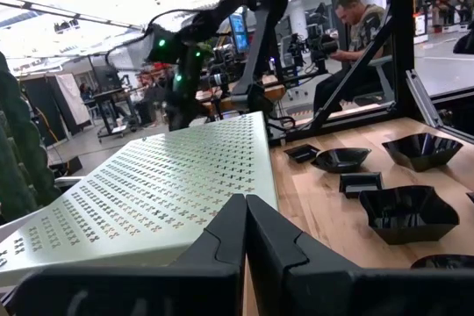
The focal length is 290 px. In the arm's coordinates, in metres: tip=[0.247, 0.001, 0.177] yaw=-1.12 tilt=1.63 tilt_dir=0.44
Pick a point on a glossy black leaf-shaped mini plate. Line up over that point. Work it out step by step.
Glossy black leaf-shaped mini plate: at (411, 218)
Spot straight below the gripper: below the image
Gap right in the image ≈ 0.234 m
Gap up in the image ≈ 0.296 m
Image right, in the arm's axes = (cos(yaw), sin(yaw)) = (cos(-1.12), sin(-1.12)) = (0.436, -0.900)
Image up, in the arm's axes = (-sin(yaw), cos(yaw)) = (0.900, 0.436)
Move = gap right × image right + gap up × image up = 0.234 × (0.436, -0.900) + 0.296 × (0.900, 0.436) = (0.368, -0.082) m
Goal = tip + move = (0.247, 0.001) + (0.368, -0.082) = (0.615, -0.081) m
Length of the move = √(0.368² + (-0.082)²) = 0.377 m
Lined up to begin with (within 0.02 m)? 0.377 ≥ 0.02, so no
